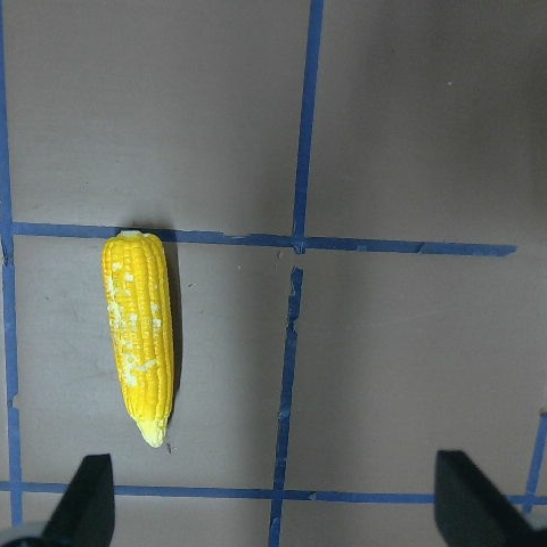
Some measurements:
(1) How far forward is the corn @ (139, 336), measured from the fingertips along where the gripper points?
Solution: about 25 cm
